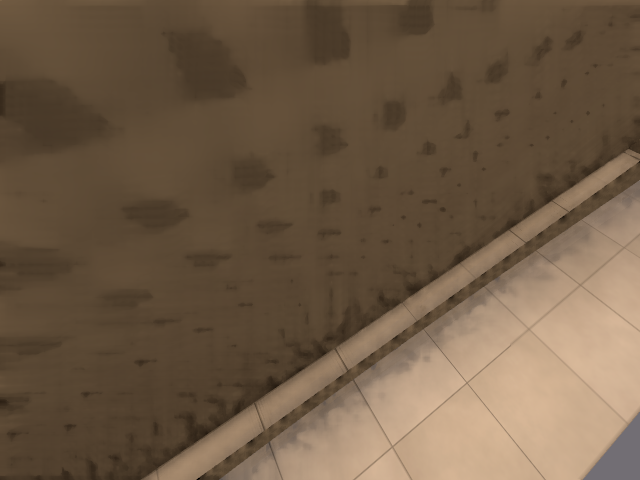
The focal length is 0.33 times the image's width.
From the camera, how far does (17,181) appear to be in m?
0.060

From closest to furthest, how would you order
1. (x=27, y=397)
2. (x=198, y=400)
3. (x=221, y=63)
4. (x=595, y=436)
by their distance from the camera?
1. (x=221, y=63)
2. (x=27, y=397)
3. (x=198, y=400)
4. (x=595, y=436)

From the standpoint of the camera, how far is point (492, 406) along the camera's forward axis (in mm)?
690

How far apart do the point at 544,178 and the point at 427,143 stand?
55.1 centimetres

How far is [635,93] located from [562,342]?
2.518 ft

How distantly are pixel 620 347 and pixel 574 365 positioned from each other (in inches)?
7.05

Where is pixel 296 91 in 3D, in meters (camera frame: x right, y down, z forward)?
(-0.008, -0.052, 0.081)

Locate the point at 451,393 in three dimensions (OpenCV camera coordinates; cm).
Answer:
(40.5, 47.3, 71.1)

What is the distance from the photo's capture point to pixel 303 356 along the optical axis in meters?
0.558

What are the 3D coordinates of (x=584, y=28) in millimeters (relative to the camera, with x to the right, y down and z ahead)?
(170, -136, 148)

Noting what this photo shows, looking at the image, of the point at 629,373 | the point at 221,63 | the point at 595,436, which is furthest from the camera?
the point at 629,373

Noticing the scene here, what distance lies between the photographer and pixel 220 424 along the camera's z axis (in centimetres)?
68.4

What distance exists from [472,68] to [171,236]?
169 millimetres

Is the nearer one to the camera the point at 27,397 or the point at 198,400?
the point at 27,397

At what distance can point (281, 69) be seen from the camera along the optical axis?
0.240 ft

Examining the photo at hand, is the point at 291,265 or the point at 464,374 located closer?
the point at 291,265

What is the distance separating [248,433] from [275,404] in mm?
102

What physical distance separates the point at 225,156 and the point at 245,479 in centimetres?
89.7

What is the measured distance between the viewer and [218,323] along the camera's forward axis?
0.182 m

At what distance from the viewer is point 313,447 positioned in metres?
0.662

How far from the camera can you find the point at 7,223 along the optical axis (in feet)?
0.214

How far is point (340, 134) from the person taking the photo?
0.347ft

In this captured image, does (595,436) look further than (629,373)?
No
